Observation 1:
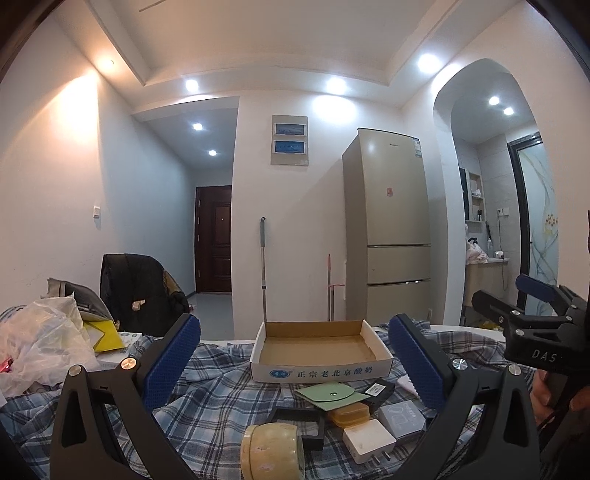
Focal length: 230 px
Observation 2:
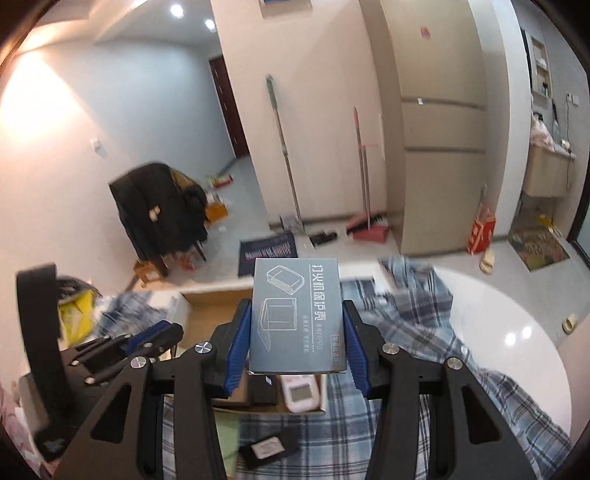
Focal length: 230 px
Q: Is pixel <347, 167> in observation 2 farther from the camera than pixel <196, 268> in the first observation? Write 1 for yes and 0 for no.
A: 0
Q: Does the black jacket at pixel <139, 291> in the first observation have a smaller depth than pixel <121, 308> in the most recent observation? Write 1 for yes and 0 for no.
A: 0
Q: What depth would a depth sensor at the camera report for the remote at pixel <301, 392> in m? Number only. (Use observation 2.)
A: 0.23
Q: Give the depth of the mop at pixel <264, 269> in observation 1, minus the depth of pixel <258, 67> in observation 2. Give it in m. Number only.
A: 0.67
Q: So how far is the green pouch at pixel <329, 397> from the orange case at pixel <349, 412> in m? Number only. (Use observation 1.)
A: 0.05
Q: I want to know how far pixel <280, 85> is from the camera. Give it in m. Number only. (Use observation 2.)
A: 1.19
